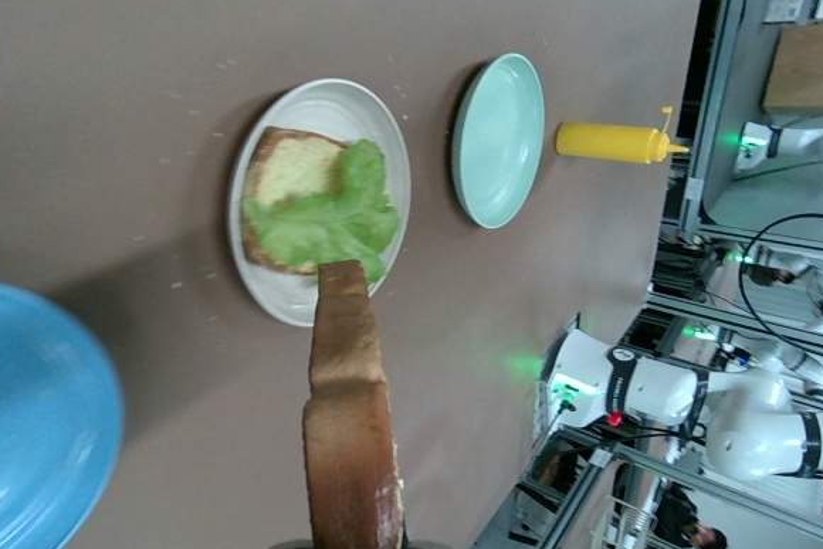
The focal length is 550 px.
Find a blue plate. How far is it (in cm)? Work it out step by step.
Location: (500, 129)
Edges: (481, 225), (515, 53)
Size in the image = sqrt((515 - 481)^2 + (225 - 53)^2) = 175 px
True size ≈ 19.8 cm
Distance from the camera = focal length * true size / size in the image = 550 * 19.8 / 175 = 62.2 cm
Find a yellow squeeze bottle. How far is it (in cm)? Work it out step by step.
Location: (578, 139)
Edges: (556, 150), (665, 134)
Size in the image = sqrt((665 - 556)^2 + (150 - 134)^2) = 110 px
True size ≈ 15.4 cm
Distance from the camera = focal length * true size / size in the image = 550 * 15.4 / 110 = 77.0 cm
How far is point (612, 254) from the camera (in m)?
1.239
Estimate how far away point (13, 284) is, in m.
0.304
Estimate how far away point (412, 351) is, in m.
0.661
